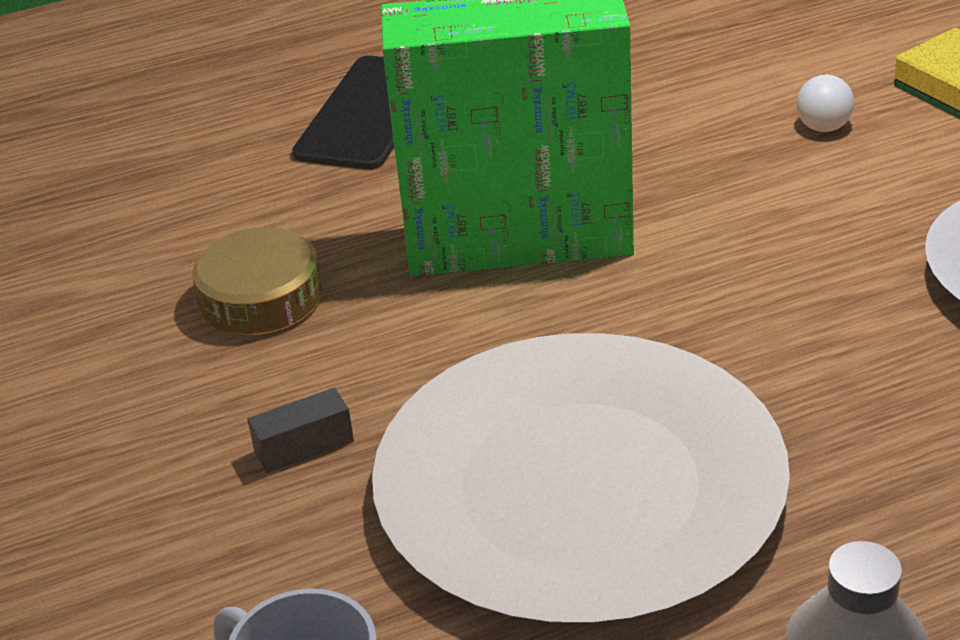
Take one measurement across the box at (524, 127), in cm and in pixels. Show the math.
Physical span ≈ 15.6 cm
Opposite edges: (394, 140), (631, 118)
Span in pixels = √((631 − 394)² + (140 − 118)²) = 238 px
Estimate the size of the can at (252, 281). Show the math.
Physical span ≈ 8.3 cm
Opposite edges: (196, 291), (319, 271)
Span in pixels = √((319 − 196)² + (291 − 271)²) = 125 px
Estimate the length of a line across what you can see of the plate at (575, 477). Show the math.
Physical span ≈ 24.1 cm
Opposite edges: (372, 477), (789, 477)
Span in pixels = 789 − 372 = 417 px
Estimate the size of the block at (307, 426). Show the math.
Physical span ≈ 6.1 cm
Opposite edges: (253, 446), (349, 412)
Span in pixels = √((349 − 253)² + (446 − 412)²) = 102 px
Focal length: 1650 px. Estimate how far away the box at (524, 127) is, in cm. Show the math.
Distance = focal length × physical span ÷ span in pixels = 1650 × 15.6 ÷ 238 = 108.2 cm
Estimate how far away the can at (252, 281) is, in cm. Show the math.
Distance = focal length × physical span ÷ span in pixels = 1650 × 8.3 ÷ 125 = 109.6 cm
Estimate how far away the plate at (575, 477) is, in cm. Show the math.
Distance = focal length × physical span ÷ span in pixels = 1650 × 24.1 ÷ 417 = 95.4 cm
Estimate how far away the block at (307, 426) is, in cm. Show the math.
Distance = focal length × physical span ÷ span in pixels = 1650 × 6.1 ÷ 102 = 98.7 cm
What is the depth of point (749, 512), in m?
0.931
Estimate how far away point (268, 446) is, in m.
0.994
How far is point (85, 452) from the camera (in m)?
1.032
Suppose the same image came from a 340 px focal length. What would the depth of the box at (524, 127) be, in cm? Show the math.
Distance = focal length × physical span ÷ span in pixels = 340 × 15.6 ÷ 238 = 22.3 cm
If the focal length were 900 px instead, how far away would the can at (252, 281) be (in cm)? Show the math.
Distance = focal length × physical span ÷ span in pixels = 900 × 8.3 ÷ 125 = 59.8 cm
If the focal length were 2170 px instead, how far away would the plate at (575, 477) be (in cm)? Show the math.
Distance = focal length × physical span ÷ span in pixels = 2170 × 24.1 ÷ 417 = 125.4 cm
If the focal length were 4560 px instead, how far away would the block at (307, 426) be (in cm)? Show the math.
Distance = focal length × physical span ÷ span in pixels = 4560 × 6.1 ÷ 102 = 272.7 cm
